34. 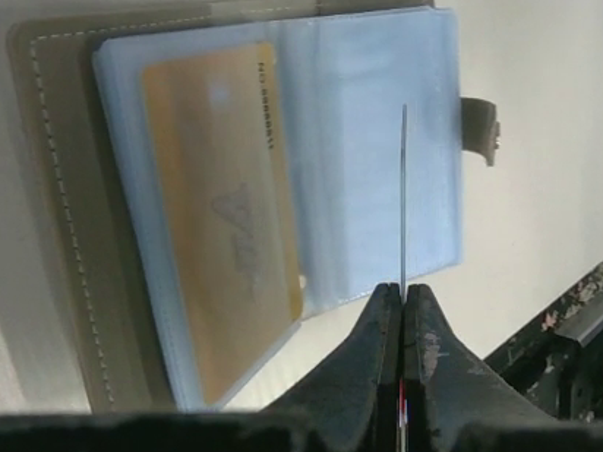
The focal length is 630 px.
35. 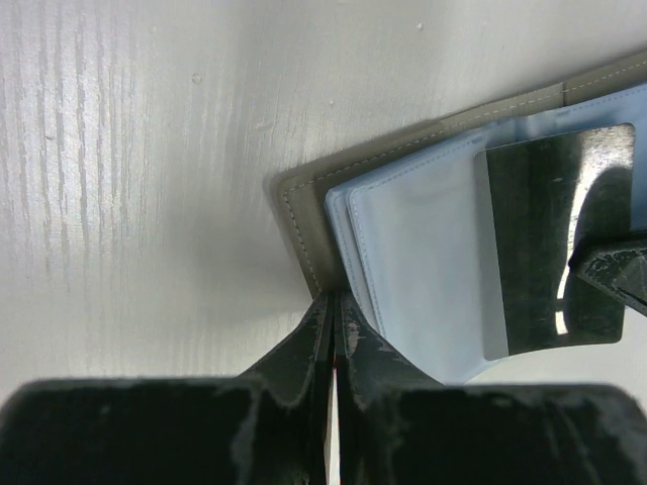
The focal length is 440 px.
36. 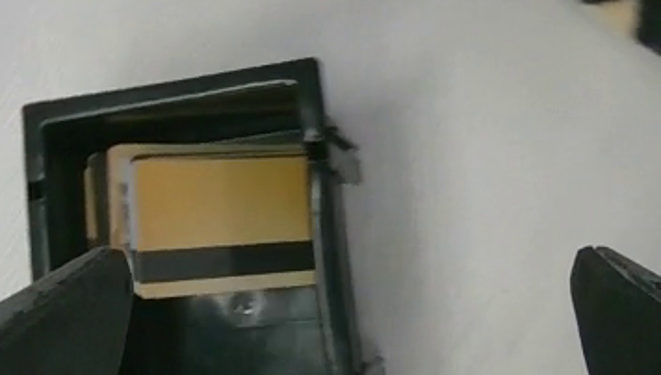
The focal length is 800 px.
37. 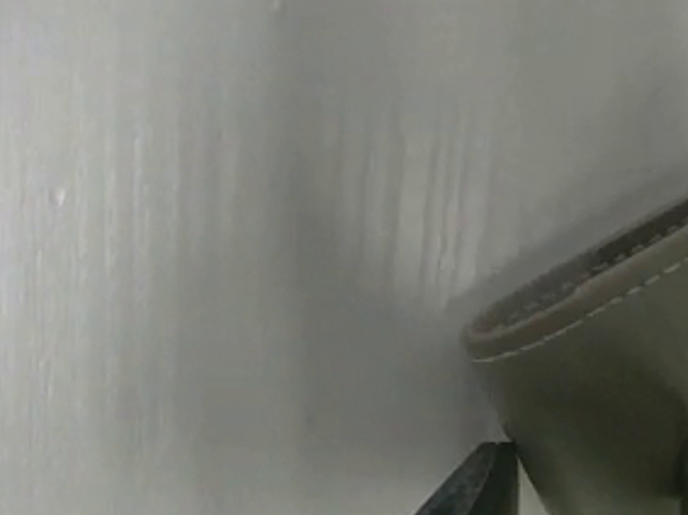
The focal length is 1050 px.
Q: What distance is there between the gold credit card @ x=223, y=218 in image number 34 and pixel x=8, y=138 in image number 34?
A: 51 mm
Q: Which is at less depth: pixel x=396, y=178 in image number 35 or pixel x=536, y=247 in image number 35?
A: pixel x=396, y=178 in image number 35
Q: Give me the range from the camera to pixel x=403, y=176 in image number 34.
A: 231 mm
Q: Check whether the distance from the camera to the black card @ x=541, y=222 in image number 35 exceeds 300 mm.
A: nope
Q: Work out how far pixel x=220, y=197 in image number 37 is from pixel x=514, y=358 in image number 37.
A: 43 mm
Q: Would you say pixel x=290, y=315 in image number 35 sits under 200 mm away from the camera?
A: yep
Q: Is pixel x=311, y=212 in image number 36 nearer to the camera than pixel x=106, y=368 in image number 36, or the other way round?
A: pixel x=106, y=368 in image number 36
